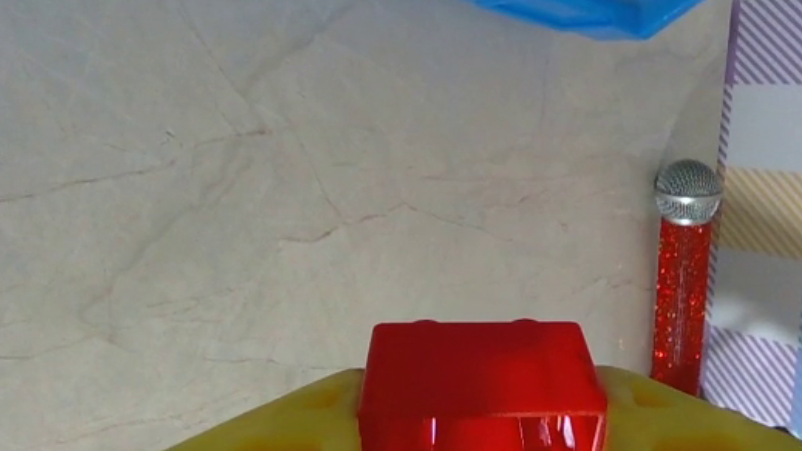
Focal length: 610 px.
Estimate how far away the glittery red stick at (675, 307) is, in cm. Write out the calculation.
Actual size: about 4.0 cm
Edges: (656, 306), (706, 309)
Size in pixels = sqrt((706 - 656)^2 + (309 - 306)^2) = 50 px
Depth = focal length * actual size / size in pixels = 610 * 4.0 / 50 = 48.8 cm
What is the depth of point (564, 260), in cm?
40.8
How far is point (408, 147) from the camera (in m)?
0.29
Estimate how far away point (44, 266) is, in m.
0.19
